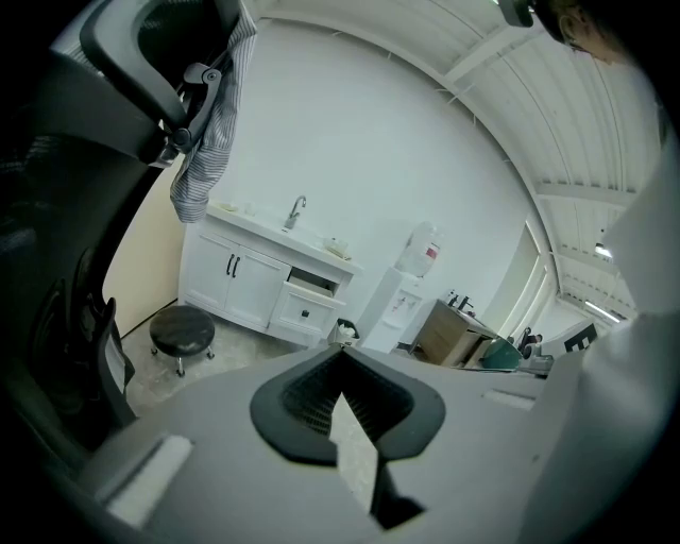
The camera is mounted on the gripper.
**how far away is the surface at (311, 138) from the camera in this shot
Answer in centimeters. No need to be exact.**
~101 centimeters

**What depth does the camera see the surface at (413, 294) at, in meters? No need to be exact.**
~1.19 meters

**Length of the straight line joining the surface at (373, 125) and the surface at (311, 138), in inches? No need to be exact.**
~20 inches

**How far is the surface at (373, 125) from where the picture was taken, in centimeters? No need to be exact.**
~103 centimeters

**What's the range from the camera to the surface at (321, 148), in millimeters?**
~1041 millimeters

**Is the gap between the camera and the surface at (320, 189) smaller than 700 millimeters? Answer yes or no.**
no

